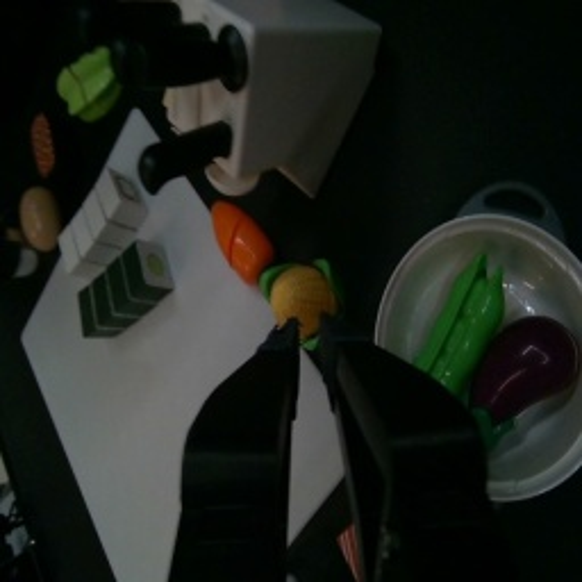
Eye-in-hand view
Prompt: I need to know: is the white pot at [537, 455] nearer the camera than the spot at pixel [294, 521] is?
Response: Yep.

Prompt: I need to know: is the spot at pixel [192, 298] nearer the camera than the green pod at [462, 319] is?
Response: Nope.

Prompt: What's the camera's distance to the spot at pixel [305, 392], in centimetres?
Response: ~29.0 centimetres.

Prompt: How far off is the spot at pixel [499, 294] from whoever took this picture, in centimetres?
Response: ~20.8 centimetres.

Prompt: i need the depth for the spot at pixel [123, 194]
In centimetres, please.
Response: ~36.1 centimetres.

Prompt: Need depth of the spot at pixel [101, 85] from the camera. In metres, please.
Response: ~0.407 metres.

